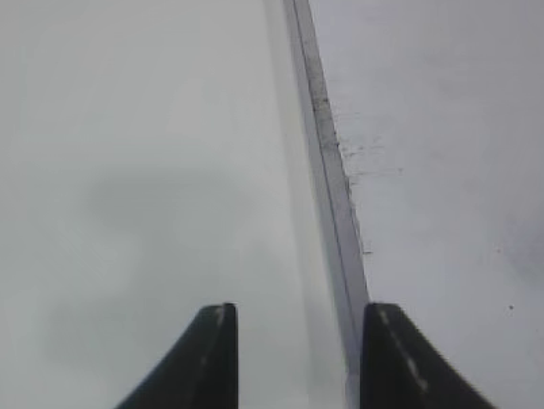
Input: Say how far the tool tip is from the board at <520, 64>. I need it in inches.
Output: 14.4
